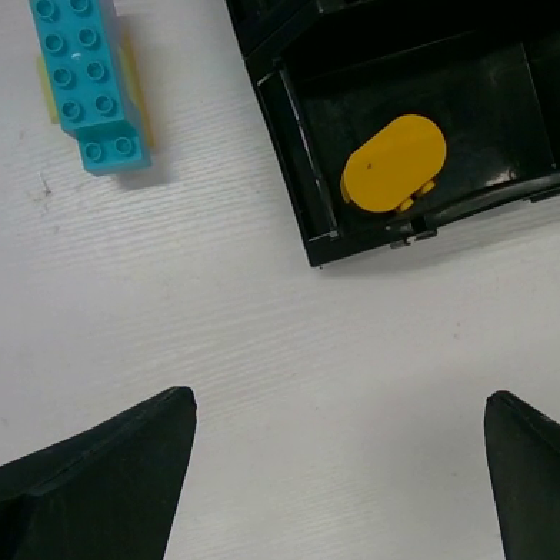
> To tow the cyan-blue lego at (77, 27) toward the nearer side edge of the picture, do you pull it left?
yes
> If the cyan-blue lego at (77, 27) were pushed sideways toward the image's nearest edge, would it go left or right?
left
